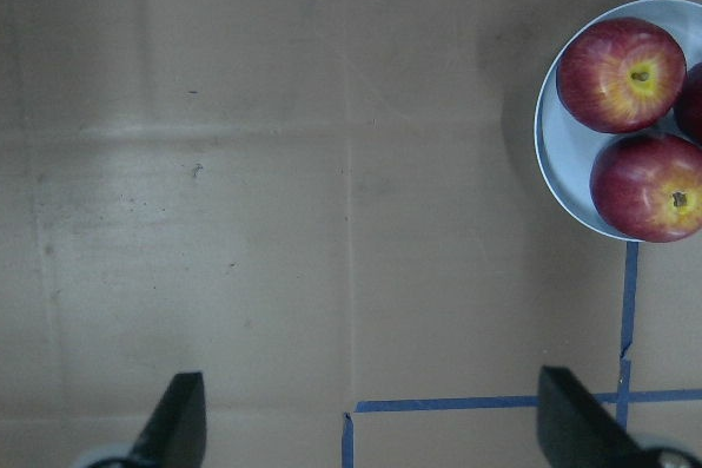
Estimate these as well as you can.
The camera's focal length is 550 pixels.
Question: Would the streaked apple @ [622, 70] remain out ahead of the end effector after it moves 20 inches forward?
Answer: nope

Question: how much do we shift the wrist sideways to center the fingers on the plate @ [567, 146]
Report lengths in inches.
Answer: Should be 6.6 inches to the right.

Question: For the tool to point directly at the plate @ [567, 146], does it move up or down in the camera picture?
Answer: Up, as the camera sees it.

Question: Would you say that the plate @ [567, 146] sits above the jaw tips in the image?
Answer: Yep.

